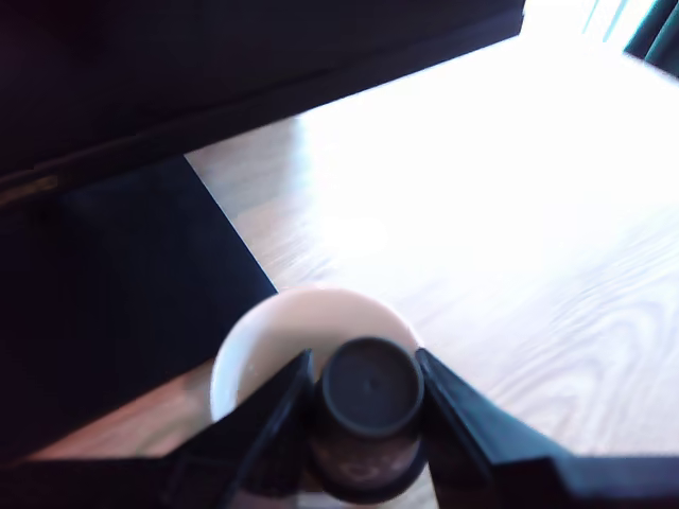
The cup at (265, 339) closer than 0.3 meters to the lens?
Yes.
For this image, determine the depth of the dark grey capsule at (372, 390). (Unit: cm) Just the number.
10.3
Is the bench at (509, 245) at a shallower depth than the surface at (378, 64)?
No.
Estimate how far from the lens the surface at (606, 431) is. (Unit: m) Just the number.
0.249
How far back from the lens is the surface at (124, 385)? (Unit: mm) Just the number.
245
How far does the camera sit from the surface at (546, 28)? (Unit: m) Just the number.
0.530
